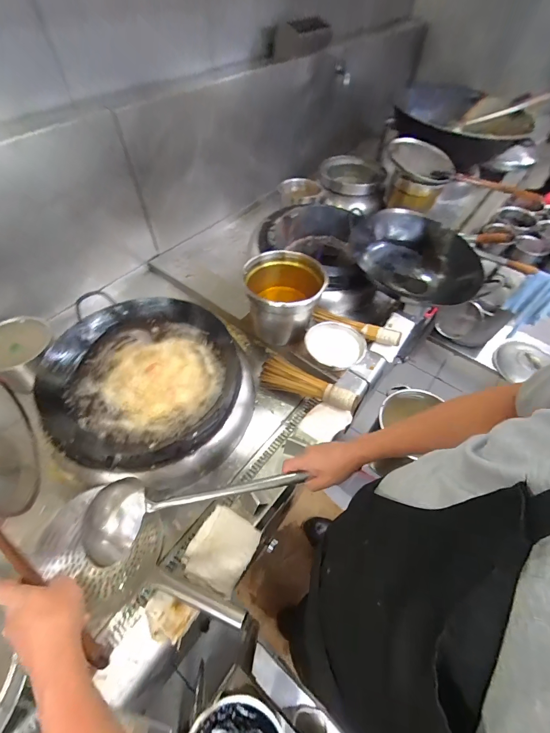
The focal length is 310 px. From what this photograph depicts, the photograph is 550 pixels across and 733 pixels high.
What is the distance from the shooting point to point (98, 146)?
2.970 feet

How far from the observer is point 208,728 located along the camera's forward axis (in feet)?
1.555

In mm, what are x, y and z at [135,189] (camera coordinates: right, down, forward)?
(-462, -587, 1036)

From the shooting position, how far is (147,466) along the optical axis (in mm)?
703

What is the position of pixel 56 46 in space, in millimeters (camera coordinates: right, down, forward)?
(-542, -792, 773)

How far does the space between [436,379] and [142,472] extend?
62.36 inches

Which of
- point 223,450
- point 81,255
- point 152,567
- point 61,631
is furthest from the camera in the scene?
point 81,255

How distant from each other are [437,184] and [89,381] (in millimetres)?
1394

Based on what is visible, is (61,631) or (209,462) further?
(209,462)

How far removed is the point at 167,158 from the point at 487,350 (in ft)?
6.479

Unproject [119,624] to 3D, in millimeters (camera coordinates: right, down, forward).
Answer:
(-305, 507, 613)

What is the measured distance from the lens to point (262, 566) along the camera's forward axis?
4.244 feet

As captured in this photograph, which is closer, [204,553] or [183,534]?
[204,553]

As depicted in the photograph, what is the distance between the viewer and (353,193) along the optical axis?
1370 mm

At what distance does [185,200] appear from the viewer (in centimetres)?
165.8

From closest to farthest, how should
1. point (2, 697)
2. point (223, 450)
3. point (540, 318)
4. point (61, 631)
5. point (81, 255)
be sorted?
1. point (61, 631)
2. point (2, 697)
3. point (223, 450)
4. point (81, 255)
5. point (540, 318)

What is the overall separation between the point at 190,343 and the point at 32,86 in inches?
31.49

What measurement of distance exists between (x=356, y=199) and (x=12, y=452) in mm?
1518

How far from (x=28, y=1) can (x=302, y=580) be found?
74.72 inches

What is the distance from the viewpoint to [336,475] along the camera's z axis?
542 mm

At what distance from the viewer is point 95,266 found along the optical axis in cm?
113.9

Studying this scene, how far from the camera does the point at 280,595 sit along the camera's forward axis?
4.175ft

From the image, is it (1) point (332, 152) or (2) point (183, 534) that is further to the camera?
(1) point (332, 152)
